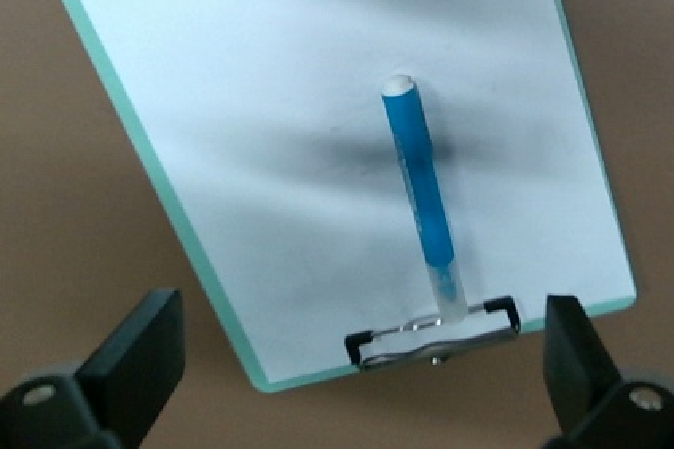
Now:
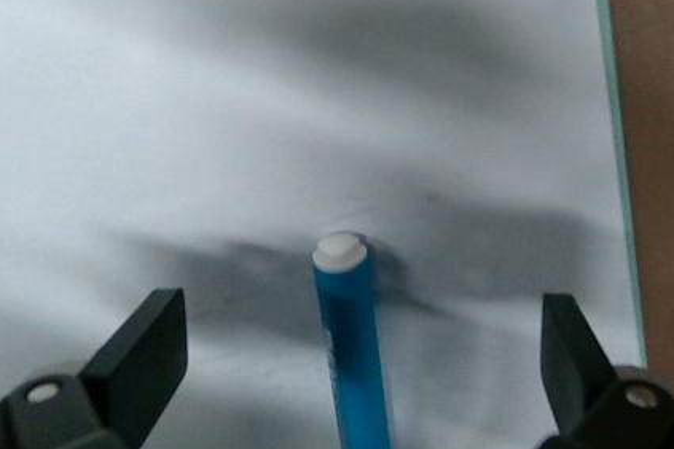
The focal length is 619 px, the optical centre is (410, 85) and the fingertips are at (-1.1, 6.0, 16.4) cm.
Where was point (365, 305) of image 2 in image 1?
[418, 115]
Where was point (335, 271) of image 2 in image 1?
[396, 95]
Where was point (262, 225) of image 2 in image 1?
[346, 78]
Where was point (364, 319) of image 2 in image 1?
[419, 124]
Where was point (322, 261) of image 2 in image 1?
[387, 91]
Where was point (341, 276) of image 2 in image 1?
[400, 97]
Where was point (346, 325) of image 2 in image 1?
[408, 129]
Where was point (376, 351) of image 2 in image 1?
[430, 145]
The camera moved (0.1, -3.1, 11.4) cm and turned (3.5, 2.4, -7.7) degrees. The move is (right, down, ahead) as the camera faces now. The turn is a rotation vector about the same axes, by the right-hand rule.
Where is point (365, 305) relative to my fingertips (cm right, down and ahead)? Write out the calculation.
Same point in image 1: (418, 115)
Lens distortion: small
With the camera's turn undone = (418, 115) rotated by (-3.5, -2.4, 7.7) degrees = (385, 152)
Parallax in y = 152 - 305 = -153 px
Pixels from centre = 152 - 85 = 67 px
Depth = (focal length · move down - pixels from centre · move ahead) / parallax = (619 · (-3.1) - 67 · 11.4) / (-153) = (-1918.9 - 763.8) / (-153) = -2682.7 / (-153) = 17.5 cm
Right of the camera = (x - centre x) · depth / focal length = (365 - 410) · 17.5 / 619 = -1.3 cm
Down from the camera = (y - centre y) · depth / focal length = (305 - 85) · 17.5 / 619 = 6.2 cm
Offset = (right, down, depth) - fingertips = (-1.3, 6.2, 17.5) - (-1.1, 6.0, 16.4) = (-0.2, 0.2, 1.1) cm
Between the fingers? maybe
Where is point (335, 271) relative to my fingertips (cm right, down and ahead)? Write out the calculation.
Same point in image 1: (396, 95)
Lens distortion: small
With the camera's turn undone = (396, 95) rotated by (-3.5, -2.4, 7.7) degrees = (366, 129)
Parallax in y = 129 - 271 = -142 px
Pixels from centre = 129 - 85 = 44 px
Depth = (focal length · move down - pixels from centre · move ahead) / parallax = (619 · (-3.1) - 44 · 11.4) / (-142) = (-1918.9 - 501.6) / (-142) = -2420.5 / (-142) = 17.0 cm
Right of the camera = (x - centre x) · depth / focal length = (335 - 410) · 17.0 / 619 = -2.1 cm
Down from the camera = (y - centre y) · depth / focal length = (271 - 85) · 17.0 / 619 = 5.1 cm
Offset = (right, down, depth) - fingertips = (-2.1, 5.1, 17.0) - (-1.1, 6.0, 16.4) = (-1.0, -0.9, 0.6) cm
Between the fingers? maybe
